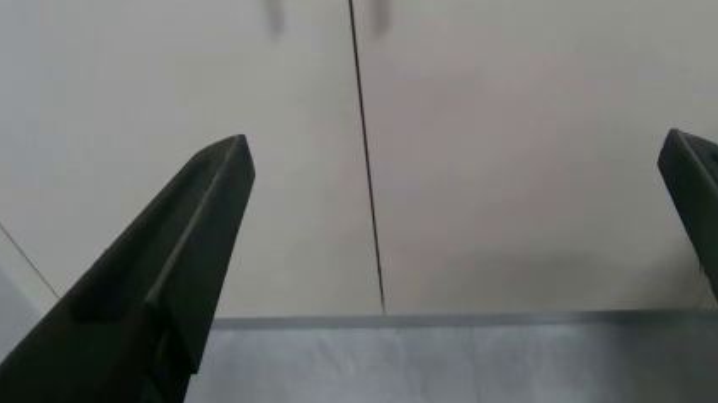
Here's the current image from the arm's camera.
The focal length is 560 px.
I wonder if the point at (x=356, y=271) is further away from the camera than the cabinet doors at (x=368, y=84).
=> yes
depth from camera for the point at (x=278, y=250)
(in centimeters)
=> approx. 61.7 centimeters
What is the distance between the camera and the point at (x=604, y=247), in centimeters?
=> approx. 59.2 centimeters
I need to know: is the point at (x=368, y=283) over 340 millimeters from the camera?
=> yes
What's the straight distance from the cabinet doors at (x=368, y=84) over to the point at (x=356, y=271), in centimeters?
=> approx. 25.3 centimeters
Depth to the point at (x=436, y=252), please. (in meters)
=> approx. 0.610 meters
